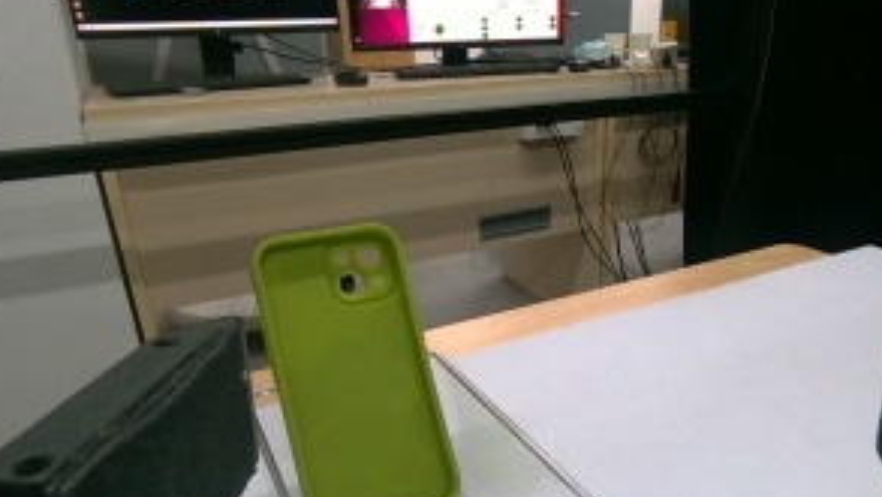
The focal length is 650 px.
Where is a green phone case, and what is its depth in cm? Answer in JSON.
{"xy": [356, 381], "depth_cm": 33.0}
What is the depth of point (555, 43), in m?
1.910
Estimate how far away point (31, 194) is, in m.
1.177
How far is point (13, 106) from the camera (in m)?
1.112
